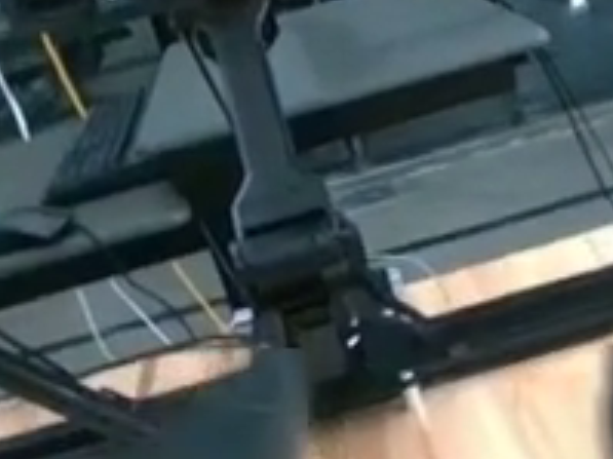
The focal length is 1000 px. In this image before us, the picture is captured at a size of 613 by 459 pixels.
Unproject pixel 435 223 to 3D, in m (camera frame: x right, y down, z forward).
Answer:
(0.430, -0.021, 3.248)

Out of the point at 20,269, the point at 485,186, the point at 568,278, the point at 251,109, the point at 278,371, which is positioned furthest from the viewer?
the point at 485,186

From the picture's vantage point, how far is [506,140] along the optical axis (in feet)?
12.395

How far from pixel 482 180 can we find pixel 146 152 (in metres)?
2.491

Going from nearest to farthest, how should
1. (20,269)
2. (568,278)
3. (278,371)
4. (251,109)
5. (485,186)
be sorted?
(278,371)
(251,109)
(568,278)
(20,269)
(485,186)

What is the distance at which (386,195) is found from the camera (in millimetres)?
3603

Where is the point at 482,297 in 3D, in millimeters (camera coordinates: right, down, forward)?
(150, 57, 836)

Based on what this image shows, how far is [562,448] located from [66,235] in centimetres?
64.8

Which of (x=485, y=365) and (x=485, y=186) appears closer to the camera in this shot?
(x=485, y=365)

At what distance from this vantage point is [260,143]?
68.7 cm

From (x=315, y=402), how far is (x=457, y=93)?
459mm

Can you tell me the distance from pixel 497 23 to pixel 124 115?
56.3 centimetres

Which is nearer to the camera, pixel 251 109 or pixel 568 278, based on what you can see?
pixel 251 109

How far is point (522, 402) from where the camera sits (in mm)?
674

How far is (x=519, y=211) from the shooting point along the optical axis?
10.388 ft

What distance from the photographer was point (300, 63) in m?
1.246

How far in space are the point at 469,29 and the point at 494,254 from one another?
6.041 ft

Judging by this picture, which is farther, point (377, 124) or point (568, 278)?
point (377, 124)

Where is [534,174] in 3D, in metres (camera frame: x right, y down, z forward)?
(0.794, -0.193, 3.404)

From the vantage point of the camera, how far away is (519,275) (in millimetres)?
849

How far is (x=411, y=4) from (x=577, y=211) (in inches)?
71.05

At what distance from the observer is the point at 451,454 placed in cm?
64.3

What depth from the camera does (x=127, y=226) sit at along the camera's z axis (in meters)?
1.092
